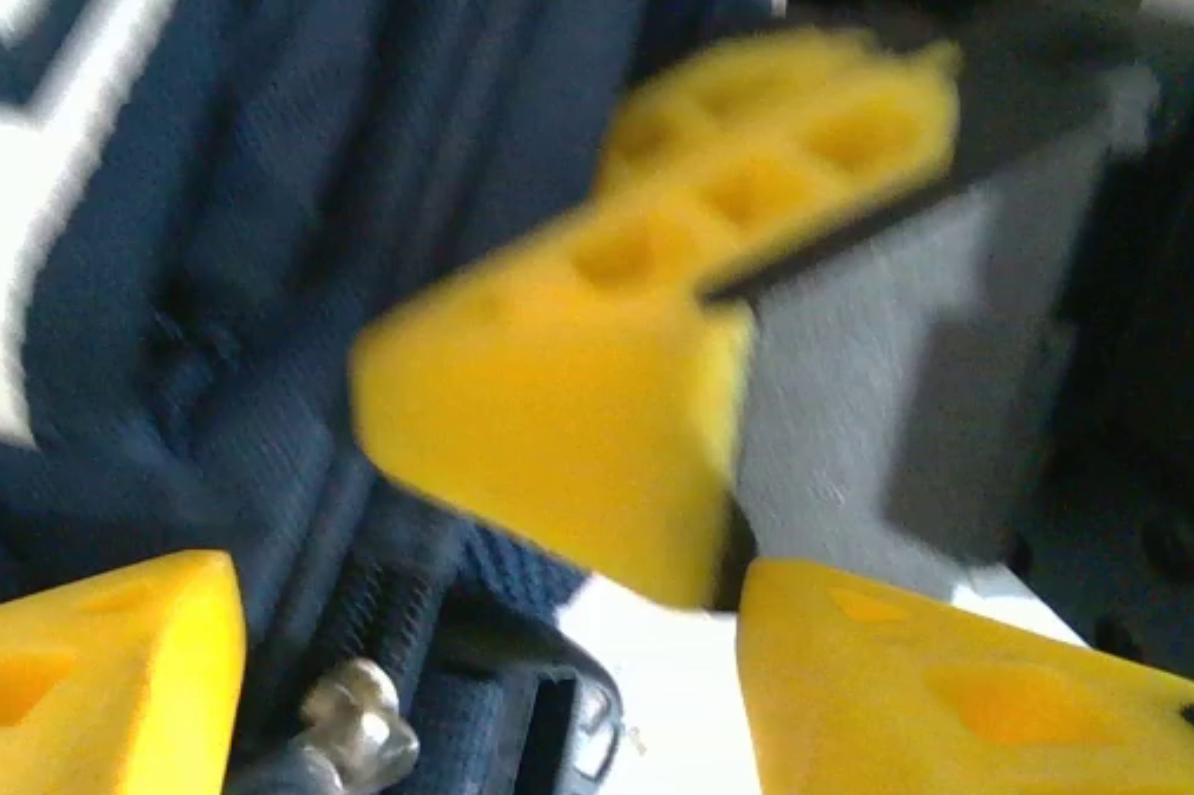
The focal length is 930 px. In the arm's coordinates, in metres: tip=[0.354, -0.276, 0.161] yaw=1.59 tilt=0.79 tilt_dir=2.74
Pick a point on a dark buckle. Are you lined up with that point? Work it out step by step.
Dark buckle: pixel (534, 758)
Spot straight below the gripper: (445, 591)
Offset right in the picture: about 0.017 m
Offset up in the picture: about -0.022 m
Picture right, in the arm's axes = (cos(yaw), sin(yaw)) = (cos(1.59), sin(1.59)) = (-0.019, 1.000)
Picture up, in the arm's axes = (-sin(yaw), cos(yaw)) = (-1.000, -0.019)
Move = offset right * picture right + offset up * picture up = 0.017 * (-0.019, 1.000) + (-0.022) * (-1.000, -0.019) = (0.022, 0.017) m
New position = tip + move = (0.354, -0.276) + (0.022, 0.017) = (0.376, -0.259) m
Distance to move = sqrt(0.022^2 + 0.017^2) = 0.028 m
Lined up (within 0.02 m)? 0.028 >= 0.02, so no
